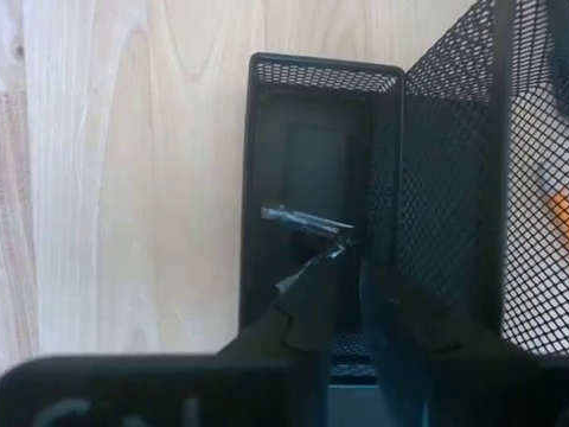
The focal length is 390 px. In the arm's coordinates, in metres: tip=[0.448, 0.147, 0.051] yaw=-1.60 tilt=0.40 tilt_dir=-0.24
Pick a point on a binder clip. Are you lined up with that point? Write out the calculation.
Binder clip: pixel (308, 223)
Spot straight below the gripper: (328, 259)
Offset right in the picture ~ -0.008 m
Offset up in the picture ~ 0.016 m
Picture right, in the arm's axes = (cos(yaw), sin(yaw)) = (cos(-1.60), sin(-1.60)) = (-0.029, -1.000)
Picture up, in the arm's axes = (-sin(yaw), cos(yaw)) = (1.000, -0.029)
Move = offset right * picture right + offset up * picture up = -0.008 * (-0.029, -1.000) + 0.016 * (1.000, -0.029) = (0.016, 0.008) m
Goal = tip + move = (0.448, 0.147) + (0.016, 0.008) = (0.464, 0.155) m
Distance to move = sqrt(0.016**2 + 0.008**2) = 0.018 m
Lined up (within 0.02 m)? 0.018 < 0.02, so yes
